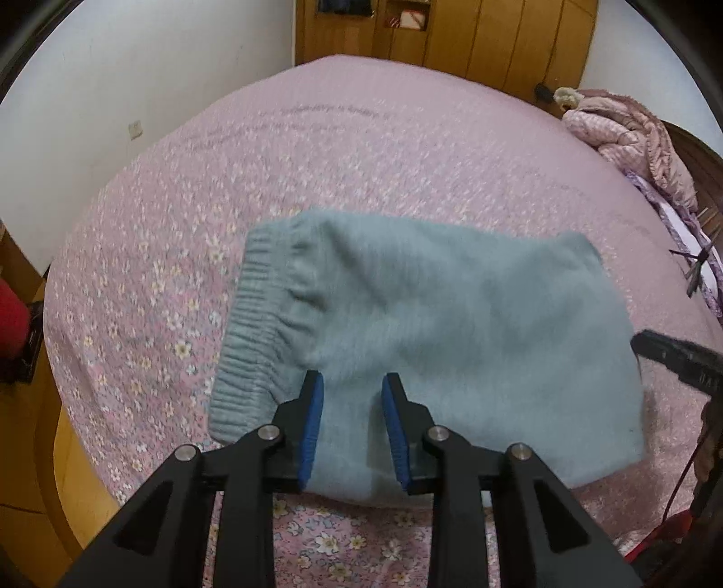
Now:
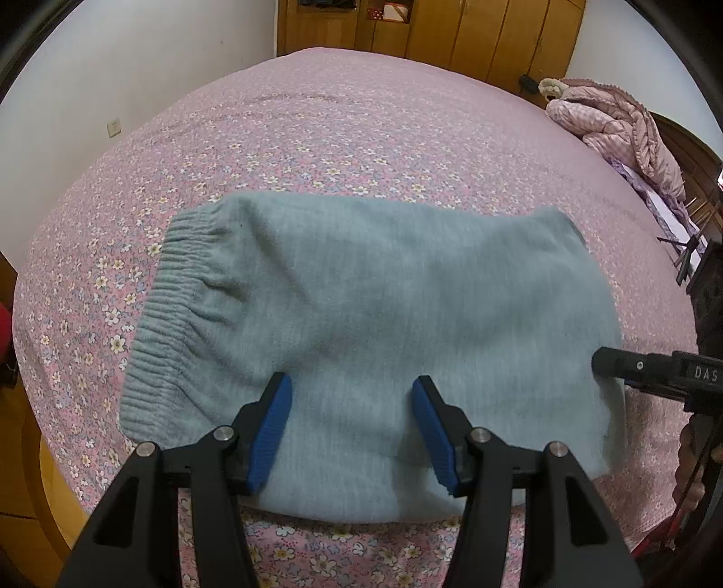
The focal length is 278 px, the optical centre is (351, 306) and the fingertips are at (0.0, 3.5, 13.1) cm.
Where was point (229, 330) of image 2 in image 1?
[313, 338]
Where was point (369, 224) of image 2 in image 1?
[432, 244]
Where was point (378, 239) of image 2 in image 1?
[442, 257]
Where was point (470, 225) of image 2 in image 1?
[510, 247]
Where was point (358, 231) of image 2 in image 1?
[426, 250]
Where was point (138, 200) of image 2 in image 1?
[189, 206]
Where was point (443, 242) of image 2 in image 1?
[491, 262]
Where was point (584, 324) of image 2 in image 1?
[601, 335]
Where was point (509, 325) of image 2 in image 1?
[544, 335]
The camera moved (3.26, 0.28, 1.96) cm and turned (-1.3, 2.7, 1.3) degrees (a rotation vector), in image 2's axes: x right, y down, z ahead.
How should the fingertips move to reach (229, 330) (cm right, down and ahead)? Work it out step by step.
In image 1: (313, 338)
Lens distortion: too large to triangulate
Estimated depth ≈ 11.7 cm
Right of the camera ≈ -5.5 cm
Down from the camera ≈ 1.1 cm
From the fingertips = (right, down, depth) - fingertips = (-5.5, 1.1, 11.7) - (0.0, 3.5, 13.1) = (-5.5, -2.4, -1.4) cm
Between the fingers? no
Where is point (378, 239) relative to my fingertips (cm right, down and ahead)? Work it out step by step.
In image 1: (442, 257)
Lens distortion: too large to triangulate
Estimated depth ≈ 14.3 cm
Right of the camera = (x - centre x) * depth / focal length = (378 - 351) * 14.3 / 278 = 1.4 cm
Down from the camera = (y - centre y) * depth / focal length = (239 - 306) * 14.3 / 278 = -3.4 cm
From the fingertips = (right, down, depth) - fingertips = (1.4, -3.4, 14.3) - (0.0, 3.5, 13.1) = (1.4, -6.9, 1.2) cm
Between the fingers? no
